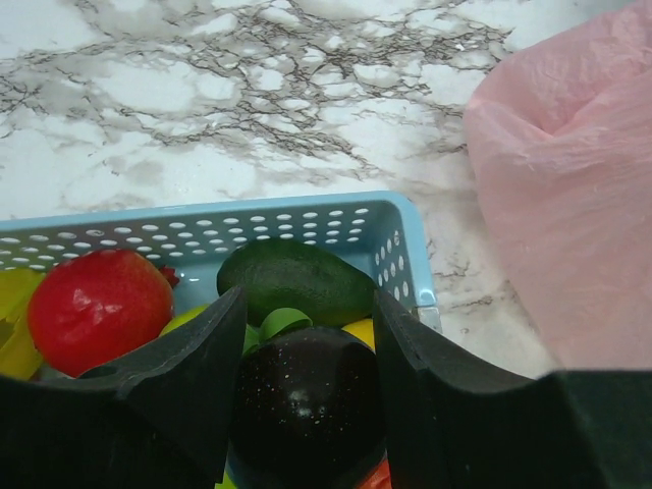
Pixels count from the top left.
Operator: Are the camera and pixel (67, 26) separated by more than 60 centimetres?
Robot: No
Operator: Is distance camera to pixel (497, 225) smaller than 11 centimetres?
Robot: No
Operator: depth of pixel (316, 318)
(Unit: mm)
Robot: 229 millimetres
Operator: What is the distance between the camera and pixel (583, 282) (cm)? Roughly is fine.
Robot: 23 centimetres
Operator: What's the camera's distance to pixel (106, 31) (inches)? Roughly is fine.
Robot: 13 inches
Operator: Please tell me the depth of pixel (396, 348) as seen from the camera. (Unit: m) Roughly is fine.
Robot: 0.09 metres
